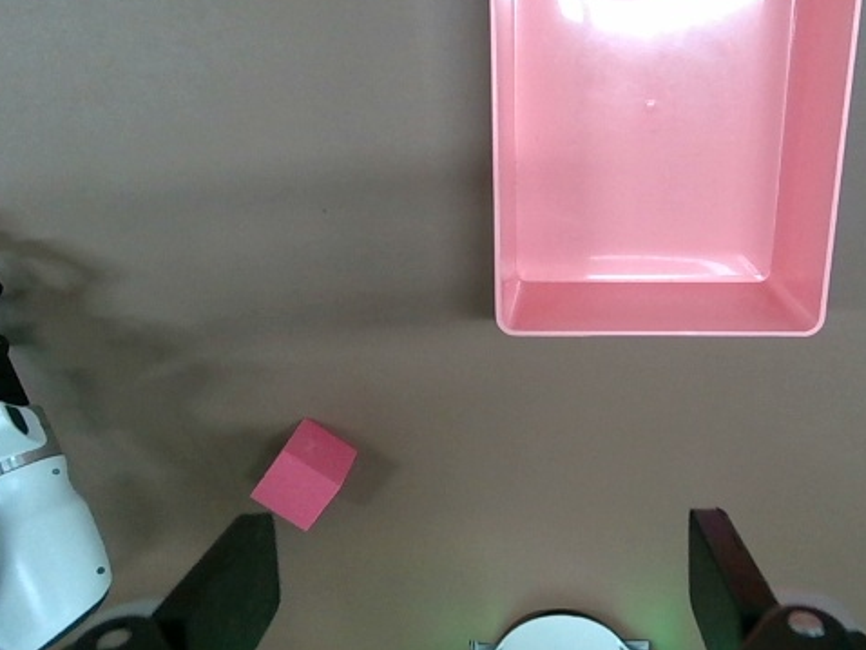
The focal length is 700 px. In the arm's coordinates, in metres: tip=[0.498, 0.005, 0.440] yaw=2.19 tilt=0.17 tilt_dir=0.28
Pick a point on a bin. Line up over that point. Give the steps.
Bin: pixel (845, 98)
Spot straight below the gripper: (540, 193)
Offset right in the image ≈ 0.209 m
Offset up in the image ≈ 0.081 m
Image right, in the arm's axes = (cos(yaw), sin(yaw)) = (cos(2.19), sin(2.19)) = (-0.580, 0.814)
Image up, in the arm's axes = (-sin(yaw), cos(yaw)) = (-0.814, -0.580)
Move = offset right × image right + offset up × image up = 0.209 × (-0.580, 0.814) + 0.081 × (-0.814, -0.580) = (-0.187, 0.123) m
Goal = tip + move = (0.498, 0.005) + (-0.187, 0.123) = (0.311, 0.128) m
Distance to move = √((-0.187)² + 0.123²) = 0.224 m
Lined up to begin with (within 0.02 m)? 0.224 ≥ 0.02, so no
